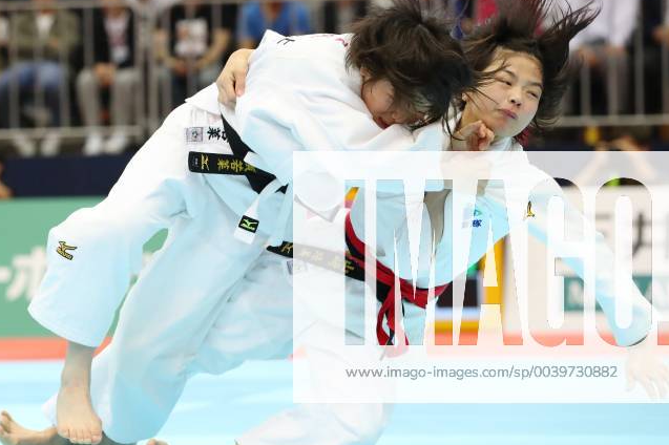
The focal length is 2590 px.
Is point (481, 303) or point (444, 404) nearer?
point (444, 404)

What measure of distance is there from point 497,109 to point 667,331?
319 inches

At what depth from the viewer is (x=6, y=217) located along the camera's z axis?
16.4 m

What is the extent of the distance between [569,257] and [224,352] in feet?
3.33

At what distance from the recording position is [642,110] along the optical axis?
58.7ft

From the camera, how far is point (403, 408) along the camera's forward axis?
33.8 ft

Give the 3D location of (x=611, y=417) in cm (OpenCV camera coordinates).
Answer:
(101, 71, 946)

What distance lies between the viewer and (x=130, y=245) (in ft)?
22.0

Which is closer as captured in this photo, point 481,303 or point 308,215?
point 308,215

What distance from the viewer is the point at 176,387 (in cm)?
739

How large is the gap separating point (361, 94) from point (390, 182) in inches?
10.9

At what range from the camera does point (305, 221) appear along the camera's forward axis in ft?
23.0

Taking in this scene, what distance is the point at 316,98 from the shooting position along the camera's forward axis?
644 centimetres

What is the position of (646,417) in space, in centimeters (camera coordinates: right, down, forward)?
(112, 70, 932)

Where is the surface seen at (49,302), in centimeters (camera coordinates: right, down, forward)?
(-75, 21, 679)

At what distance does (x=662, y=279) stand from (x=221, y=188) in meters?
8.43

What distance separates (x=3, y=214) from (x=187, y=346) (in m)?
9.27

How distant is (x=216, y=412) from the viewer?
397 inches

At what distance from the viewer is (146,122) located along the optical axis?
18.4 metres

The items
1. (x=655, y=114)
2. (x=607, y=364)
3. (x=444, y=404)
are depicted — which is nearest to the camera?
(x=444, y=404)

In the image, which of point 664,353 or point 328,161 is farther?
point 664,353

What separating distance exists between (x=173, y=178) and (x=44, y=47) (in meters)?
12.0

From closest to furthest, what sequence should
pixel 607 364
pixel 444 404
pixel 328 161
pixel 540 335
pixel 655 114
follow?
1. pixel 328 161
2. pixel 444 404
3. pixel 607 364
4. pixel 540 335
5. pixel 655 114
